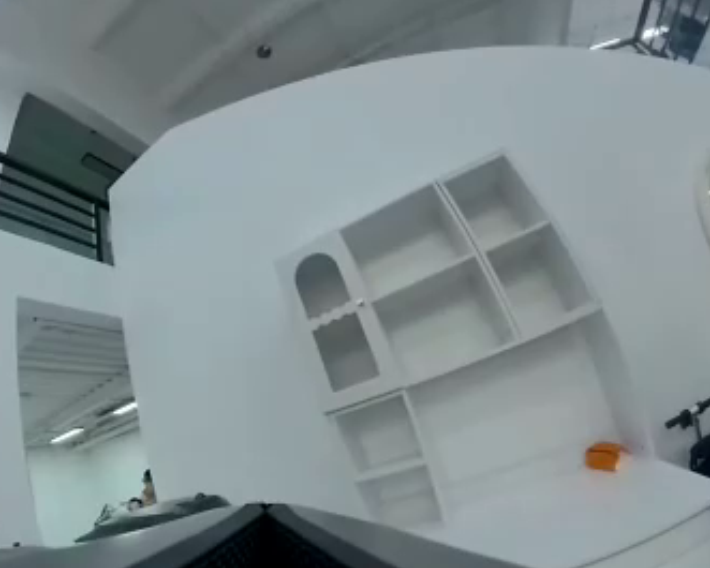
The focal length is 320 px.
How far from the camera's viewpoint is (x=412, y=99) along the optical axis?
5.318 feet

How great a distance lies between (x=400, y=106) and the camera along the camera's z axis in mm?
1628

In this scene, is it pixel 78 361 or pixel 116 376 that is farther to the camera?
pixel 116 376

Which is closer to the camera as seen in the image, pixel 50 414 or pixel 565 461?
pixel 565 461

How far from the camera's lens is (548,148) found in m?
1.363

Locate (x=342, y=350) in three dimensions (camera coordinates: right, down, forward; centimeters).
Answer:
(-4.1, 23.1, 113.1)

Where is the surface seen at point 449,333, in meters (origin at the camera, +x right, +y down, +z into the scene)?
(0.370, 0.182, 1.271)

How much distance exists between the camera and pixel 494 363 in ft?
3.925

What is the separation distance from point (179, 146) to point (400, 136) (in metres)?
1.571

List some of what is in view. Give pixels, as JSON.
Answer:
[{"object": "desk", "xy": [599, 506]}]

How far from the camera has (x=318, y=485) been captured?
1.201m

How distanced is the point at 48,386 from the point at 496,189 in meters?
4.536

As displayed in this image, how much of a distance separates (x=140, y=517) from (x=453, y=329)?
4.675 feet

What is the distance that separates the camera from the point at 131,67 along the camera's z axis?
316.4 centimetres

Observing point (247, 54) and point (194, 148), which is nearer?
point (194, 148)

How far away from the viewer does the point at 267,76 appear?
13.376 feet

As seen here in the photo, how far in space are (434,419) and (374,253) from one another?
72.2 centimetres

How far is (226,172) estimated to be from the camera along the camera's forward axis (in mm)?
1847
